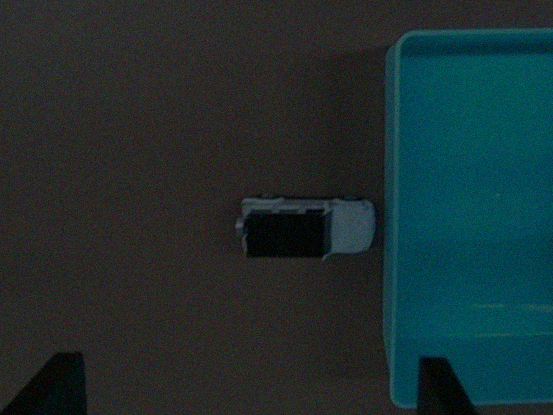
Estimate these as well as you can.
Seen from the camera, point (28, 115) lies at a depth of 47.9 cm.
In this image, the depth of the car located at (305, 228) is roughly 46.3 cm.
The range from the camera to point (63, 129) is 48.2 cm.
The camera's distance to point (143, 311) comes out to 52.8 cm.
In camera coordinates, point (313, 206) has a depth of 47.3 cm.
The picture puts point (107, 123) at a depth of 47.9 cm.
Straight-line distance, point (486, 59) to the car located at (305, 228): 20.4 cm.
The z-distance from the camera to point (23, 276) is 52.3 cm.
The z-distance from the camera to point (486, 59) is 45.6 cm.
